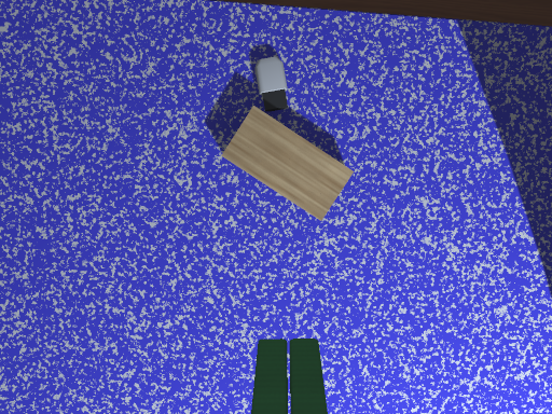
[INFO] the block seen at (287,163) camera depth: 13.5 inches
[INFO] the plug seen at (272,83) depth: 14.0 inches
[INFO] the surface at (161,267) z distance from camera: 14.8 inches
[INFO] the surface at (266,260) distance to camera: 14.8 inches
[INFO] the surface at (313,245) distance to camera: 14.8 inches
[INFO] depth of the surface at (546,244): 14.9 inches
